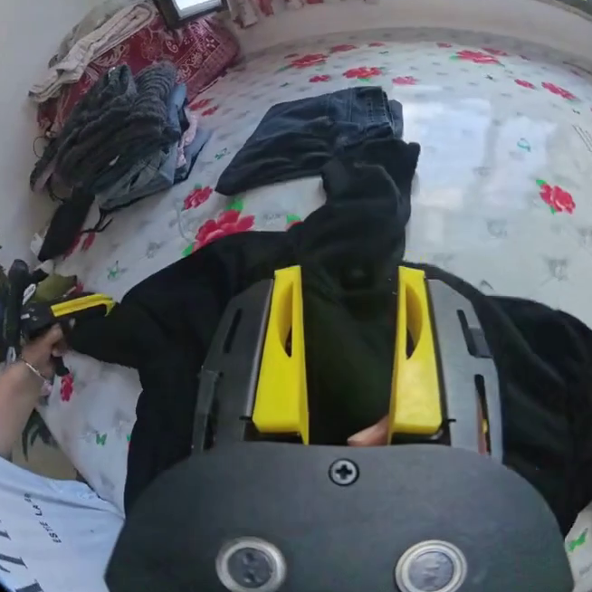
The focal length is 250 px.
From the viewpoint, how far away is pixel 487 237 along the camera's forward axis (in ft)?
0.92

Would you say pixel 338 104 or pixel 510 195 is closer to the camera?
pixel 510 195

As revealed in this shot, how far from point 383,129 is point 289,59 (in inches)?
38.84

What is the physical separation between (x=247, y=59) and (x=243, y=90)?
1.956 ft

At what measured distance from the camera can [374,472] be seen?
45mm

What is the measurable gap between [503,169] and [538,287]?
9.39 inches

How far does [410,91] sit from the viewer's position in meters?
0.49

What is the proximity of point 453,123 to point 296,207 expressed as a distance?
403 mm

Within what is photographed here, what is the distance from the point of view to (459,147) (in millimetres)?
364

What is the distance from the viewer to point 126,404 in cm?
36.3

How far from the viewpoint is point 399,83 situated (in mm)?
529

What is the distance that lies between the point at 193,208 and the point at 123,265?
212mm

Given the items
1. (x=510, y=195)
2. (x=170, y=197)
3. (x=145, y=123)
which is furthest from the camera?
(x=170, y=197)

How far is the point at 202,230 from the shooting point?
0.47m

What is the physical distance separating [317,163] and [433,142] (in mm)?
236

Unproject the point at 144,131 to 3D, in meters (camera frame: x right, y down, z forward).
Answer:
(-0.340, -0.337, 0.425)

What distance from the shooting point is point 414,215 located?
0.33 meters

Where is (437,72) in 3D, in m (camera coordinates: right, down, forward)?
(0.425, -0.706, 0.518)

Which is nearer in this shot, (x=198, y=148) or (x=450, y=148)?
(x=450, y=148)

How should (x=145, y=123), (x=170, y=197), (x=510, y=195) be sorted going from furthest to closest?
(x=170, y=197), (x=145, y=123), (x=510, y=195)

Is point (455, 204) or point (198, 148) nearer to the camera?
point (455, 204)

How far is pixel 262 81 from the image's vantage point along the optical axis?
80.4cm

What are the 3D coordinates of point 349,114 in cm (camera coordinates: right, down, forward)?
(10.1, -37.4, 43.1)
